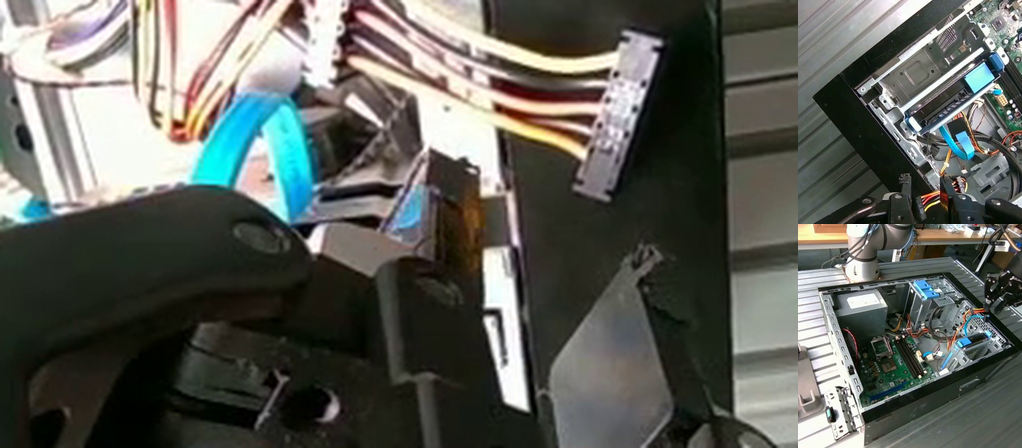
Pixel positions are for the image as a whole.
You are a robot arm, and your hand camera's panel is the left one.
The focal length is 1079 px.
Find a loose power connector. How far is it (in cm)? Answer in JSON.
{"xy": [612, 112], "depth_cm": 16.0}
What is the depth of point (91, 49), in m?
0.31
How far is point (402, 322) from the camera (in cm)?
11.7
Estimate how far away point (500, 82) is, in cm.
16.6
